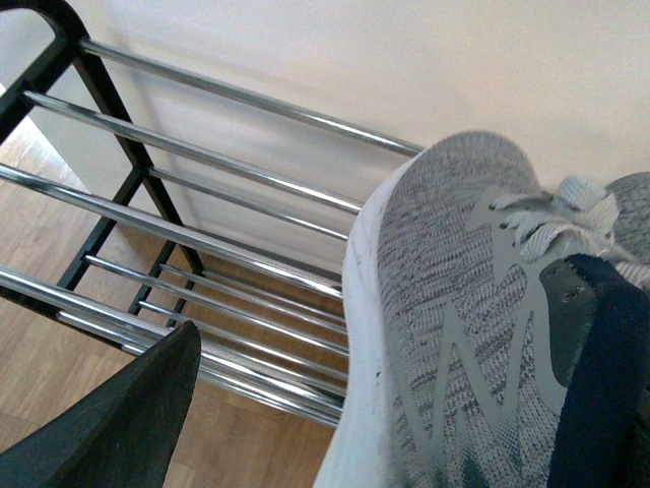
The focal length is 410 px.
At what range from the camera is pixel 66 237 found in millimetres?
781

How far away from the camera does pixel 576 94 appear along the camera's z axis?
234mm

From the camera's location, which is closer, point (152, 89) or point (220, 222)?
point (152, 89)

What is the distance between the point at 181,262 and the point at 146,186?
0.755ft

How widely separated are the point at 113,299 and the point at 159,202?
0.353m

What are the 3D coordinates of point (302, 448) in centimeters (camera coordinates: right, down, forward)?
(-3.6, 32.6, 66.1)

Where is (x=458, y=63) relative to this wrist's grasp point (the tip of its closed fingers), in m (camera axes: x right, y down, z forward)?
(0.070, -0.131, 0.136)

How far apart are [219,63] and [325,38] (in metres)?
0.086

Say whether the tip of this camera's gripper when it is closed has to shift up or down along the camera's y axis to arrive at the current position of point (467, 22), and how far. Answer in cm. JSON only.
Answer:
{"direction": "up", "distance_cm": 14.3}

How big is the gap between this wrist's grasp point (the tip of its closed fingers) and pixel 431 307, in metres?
0.033

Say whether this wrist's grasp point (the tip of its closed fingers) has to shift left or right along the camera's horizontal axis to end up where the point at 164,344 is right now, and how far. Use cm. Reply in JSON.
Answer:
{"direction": "left", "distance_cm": 4.4}

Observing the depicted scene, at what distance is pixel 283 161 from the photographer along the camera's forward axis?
0.374 m

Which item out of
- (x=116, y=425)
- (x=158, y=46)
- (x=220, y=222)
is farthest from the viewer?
(x=220, y=222)

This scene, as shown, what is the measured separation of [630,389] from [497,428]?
0.028 m

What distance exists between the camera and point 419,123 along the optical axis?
28.4 centimetres

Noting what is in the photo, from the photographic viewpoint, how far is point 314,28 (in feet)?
0.799

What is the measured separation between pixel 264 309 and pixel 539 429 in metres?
0.651

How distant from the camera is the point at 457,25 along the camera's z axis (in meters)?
0.218

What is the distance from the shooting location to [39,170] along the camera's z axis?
839 mm

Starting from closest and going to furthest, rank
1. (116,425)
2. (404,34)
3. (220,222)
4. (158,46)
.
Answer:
(116,425), (404,34), (158,46), (220,222)

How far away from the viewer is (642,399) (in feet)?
0.231

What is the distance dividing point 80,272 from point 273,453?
1.399 ft

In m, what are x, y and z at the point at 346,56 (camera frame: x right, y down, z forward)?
(0.014, -0.121, 0.254)

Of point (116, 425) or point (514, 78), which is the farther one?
point (514, 78)

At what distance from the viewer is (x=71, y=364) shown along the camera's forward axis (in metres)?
0.689

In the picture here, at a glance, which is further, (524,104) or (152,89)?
(152,89)

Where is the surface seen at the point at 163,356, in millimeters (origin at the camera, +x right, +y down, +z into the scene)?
(-33, 22, 83)
